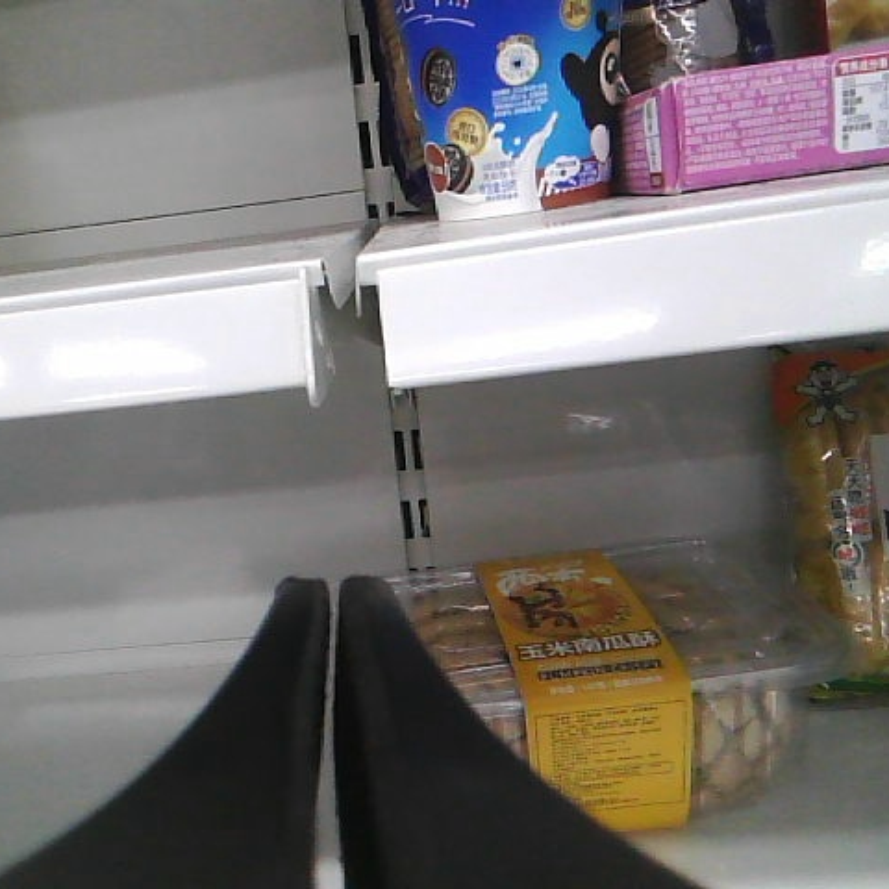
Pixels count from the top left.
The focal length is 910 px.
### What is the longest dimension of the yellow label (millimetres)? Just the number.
147

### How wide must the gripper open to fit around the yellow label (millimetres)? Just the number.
72

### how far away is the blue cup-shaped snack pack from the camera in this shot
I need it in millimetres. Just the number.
317

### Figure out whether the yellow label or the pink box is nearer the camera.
pink box

